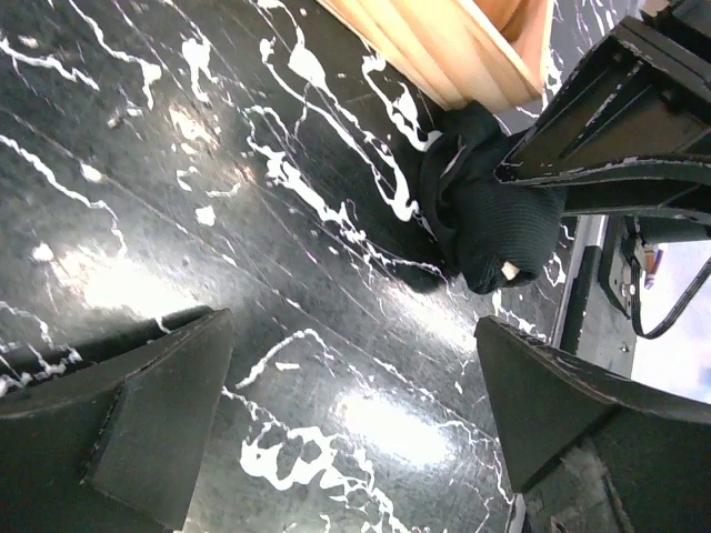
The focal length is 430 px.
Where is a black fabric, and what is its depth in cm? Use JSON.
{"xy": [487, 222], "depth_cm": 20.6}
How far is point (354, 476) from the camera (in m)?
0.19
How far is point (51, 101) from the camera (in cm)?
12.2
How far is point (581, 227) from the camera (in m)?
0.37
